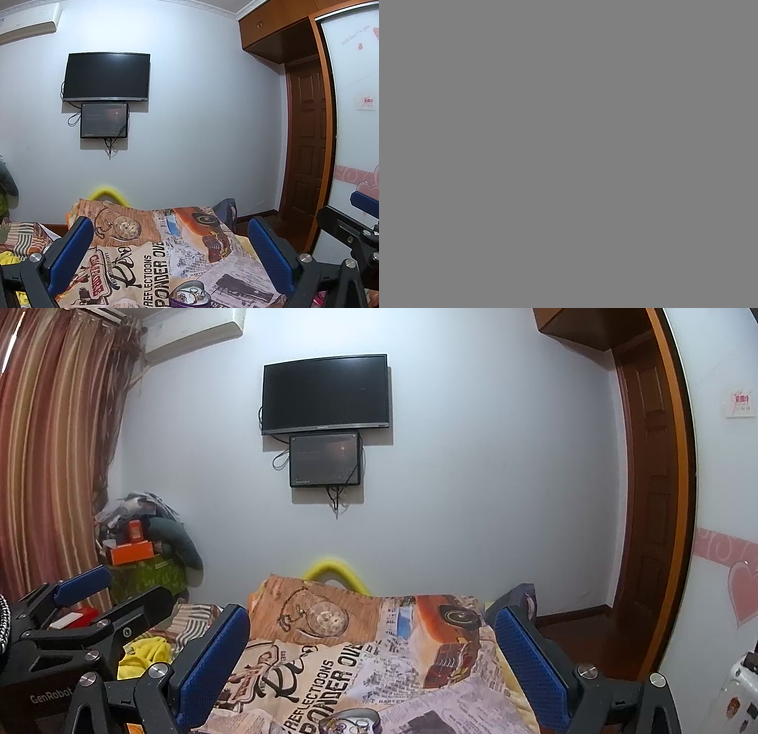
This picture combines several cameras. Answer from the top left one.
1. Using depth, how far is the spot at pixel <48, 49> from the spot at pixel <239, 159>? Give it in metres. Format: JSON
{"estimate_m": 2.23}
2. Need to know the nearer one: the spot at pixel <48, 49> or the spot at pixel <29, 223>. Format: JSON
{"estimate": "spot at pixel <29, 223>"}
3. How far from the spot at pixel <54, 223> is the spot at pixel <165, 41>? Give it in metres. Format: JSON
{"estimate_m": 2.02}
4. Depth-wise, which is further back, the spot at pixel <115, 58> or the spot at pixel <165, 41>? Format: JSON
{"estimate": "spot at pixel <165, 41>"}
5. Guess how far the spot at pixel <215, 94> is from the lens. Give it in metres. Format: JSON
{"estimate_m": 1.78}
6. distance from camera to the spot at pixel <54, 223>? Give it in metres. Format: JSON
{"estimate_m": 1.29}
